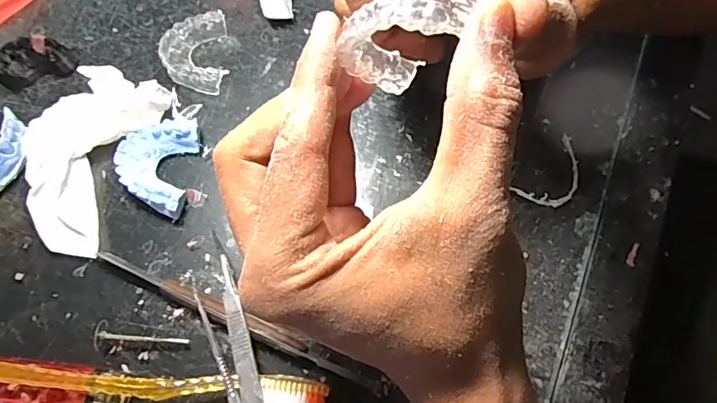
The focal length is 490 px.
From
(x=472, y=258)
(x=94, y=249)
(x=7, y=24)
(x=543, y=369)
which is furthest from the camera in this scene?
(x=7, y=24)

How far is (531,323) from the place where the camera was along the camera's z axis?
25.7 cm

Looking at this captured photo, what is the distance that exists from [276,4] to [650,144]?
251 millimetres

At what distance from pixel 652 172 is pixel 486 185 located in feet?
0.659

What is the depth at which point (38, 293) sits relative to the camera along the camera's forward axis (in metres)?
0.272

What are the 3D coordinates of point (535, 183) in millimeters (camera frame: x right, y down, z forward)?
(101, -10, 279)

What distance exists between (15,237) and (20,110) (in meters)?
0.086

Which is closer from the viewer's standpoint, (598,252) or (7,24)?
(598,252)

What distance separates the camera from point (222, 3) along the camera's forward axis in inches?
13.17

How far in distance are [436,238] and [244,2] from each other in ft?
0.861

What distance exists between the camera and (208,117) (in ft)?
1.005

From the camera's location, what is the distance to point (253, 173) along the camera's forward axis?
0.559ft

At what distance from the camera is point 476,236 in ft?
0.451

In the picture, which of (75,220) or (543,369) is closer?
(543,369)

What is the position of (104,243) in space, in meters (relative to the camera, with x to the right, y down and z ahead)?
(-0.147, 0.024, 0.281)

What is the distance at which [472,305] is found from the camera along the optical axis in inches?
5.69

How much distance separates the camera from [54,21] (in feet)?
1.095

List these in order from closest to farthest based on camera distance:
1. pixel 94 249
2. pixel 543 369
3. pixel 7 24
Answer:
pixel 543 369
pixel 94 249
pixel 7 24

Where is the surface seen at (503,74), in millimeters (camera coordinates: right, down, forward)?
(40, -35, 134)

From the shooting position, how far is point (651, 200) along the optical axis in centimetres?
27.8

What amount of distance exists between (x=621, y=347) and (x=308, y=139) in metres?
0.209

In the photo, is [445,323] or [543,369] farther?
[543,369]

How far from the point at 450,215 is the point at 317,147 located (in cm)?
4.5
